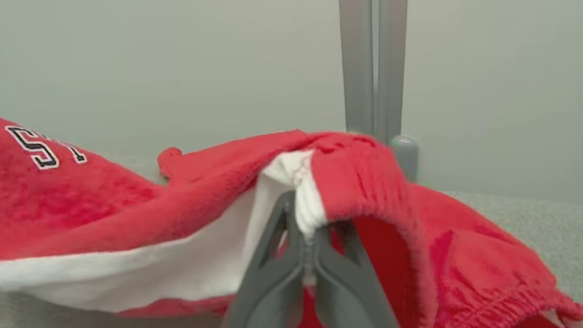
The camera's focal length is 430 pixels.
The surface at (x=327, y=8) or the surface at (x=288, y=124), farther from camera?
The surface at (x=288, y=124)
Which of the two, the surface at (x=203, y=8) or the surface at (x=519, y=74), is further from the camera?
The surface at (x=203, y=8)
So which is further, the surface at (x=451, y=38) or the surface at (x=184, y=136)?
The surface at (x=184, y=136)
